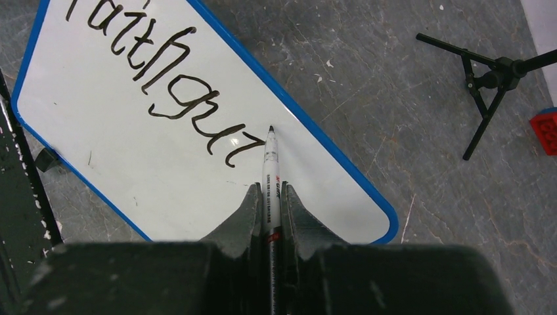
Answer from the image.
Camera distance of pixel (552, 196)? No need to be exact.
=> The distance from the camera to pixel (552, 196) is 44 cm.
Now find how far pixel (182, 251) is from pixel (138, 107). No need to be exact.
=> The real-world distance between pixel (138, 107) and pixel (182, 251) is approximately 22 cm.
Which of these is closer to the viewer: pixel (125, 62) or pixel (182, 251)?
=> Comparing how far pixel (125, 62) and pixel (182, 251) are from the camera, the nearer is pixel (182, 251).
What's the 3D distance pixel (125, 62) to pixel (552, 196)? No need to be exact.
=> A straight line from pixel (125, 62) to pixel (552, 196) would be 60 cm long.
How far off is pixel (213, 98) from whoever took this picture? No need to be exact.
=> In camera coordinates, pixel (213, 98) has a depth of 20 cm.
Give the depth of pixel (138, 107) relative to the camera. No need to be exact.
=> The camera's distance to pixel (138, 107) comes out to 22 cm.
